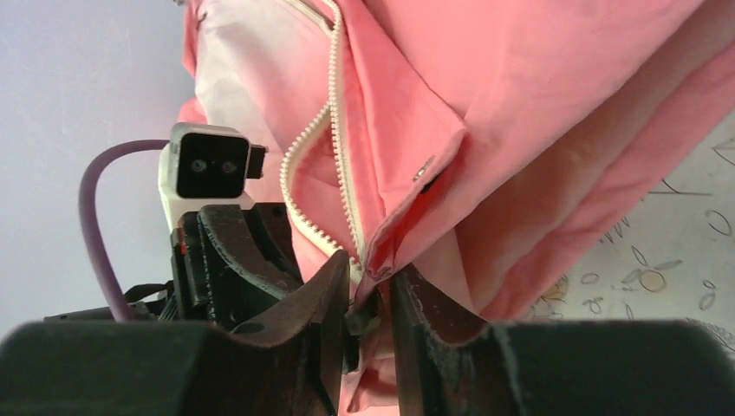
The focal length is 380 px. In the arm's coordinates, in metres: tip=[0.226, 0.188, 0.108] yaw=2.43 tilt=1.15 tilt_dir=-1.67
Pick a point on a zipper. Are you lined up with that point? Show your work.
Zipper: at (325, 243)
Where the gripper would land if lowered straight down: (474, 245)
Error right in the picture: about -0.009 m
Error up in the picture: about 0.006 m
Picture right, in the arm's axes = (cos(yaw), sin(yaw)) = (cos(2.43), sin(2.43)) = (-0.757, 0.653)
Picture up, in the arm's axes = (-sin(yaw), cos(yaw)) = (-0.653, -0.757)
Move = error right * picture right + error up * picture up = -0.009 * (-0.757, 0.653) + 0.006 * (-0.653, -0.757) = (0.003, -0.010) m
Target = tip + move = (0.226, 0.188) + (0.003, -0.010) = (0.229, 0.178) m
Length of the move = sqrt(0.003^2 + (-0.010)^2) = 0.010 m
Lined up (within 0.02 m)? 0.010 < 0.02, so yes
